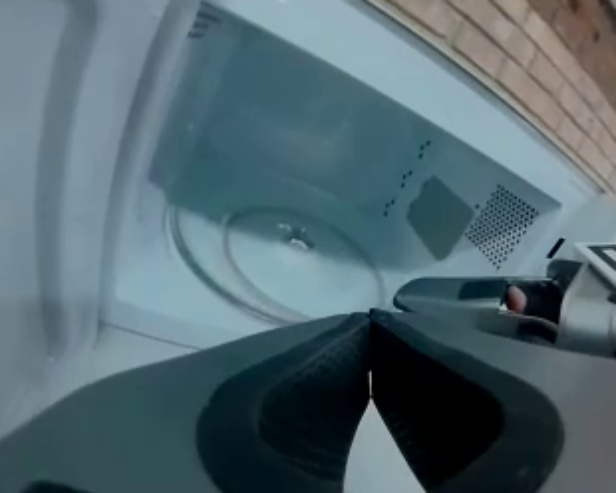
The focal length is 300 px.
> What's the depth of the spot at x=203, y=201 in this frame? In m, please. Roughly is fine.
approx. 0.30 meters
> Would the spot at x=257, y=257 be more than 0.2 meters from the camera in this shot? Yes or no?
yes
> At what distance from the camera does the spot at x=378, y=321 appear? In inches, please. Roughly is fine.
approx. 4 inches
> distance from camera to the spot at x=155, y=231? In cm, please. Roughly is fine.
approx. 23 centimeters
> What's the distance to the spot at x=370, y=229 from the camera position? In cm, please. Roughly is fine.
approx. 41 centimeters
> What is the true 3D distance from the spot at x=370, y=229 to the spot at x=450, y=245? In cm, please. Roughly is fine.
approx. 12 centimeters
